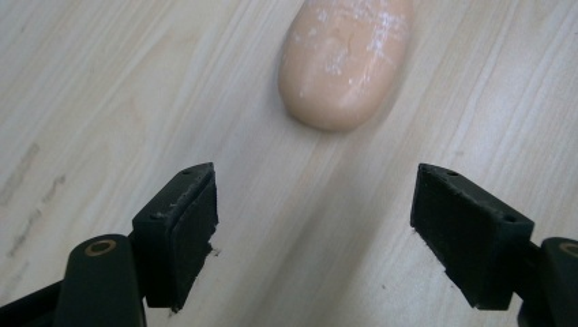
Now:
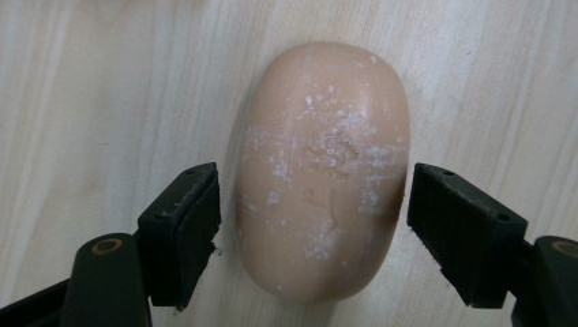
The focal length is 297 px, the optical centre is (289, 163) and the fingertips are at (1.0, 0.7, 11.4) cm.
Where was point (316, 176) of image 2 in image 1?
[342, 22]
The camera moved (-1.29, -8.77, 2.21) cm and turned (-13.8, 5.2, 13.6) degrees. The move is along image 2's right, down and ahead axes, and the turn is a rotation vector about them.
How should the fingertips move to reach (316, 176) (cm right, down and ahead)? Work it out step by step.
In image 1: (342, 22)
Lens distortion: small
Without the rotation = (342, 22) rotated by (13.8, -5.2, -13.6) degrees = (272, -84)
Parallax in y = -84 − 176 = -260 px
Pixels from centre = -84 − 163 = -247 px
Depth = (focal length × move down − pixels from centre × move ahead) / parallax = (297 × (-8.77) − (-247) × 2.21) / (-260) = (-2604.69 − (-545.87)) / (-260) = -2058.82 / (-260) = 7.9 cm
Right of the camera = (x − centre x) × depth / focal length = (316 − 289) × 7.9 / 297 = 0.7 cm
Down from the camera = (y − centre y) × depth / focal length = (176 − 163) × 7.9 / 297 = 0.3 cm
From the fingertips = (right, down, depth) − fingertips = (0.7, 0.3, 7.9) − (1.0, 0.7, 11.4) = (-0.3, -0.4, -3.5) cm
Is that point where the fingertips would close? maybe
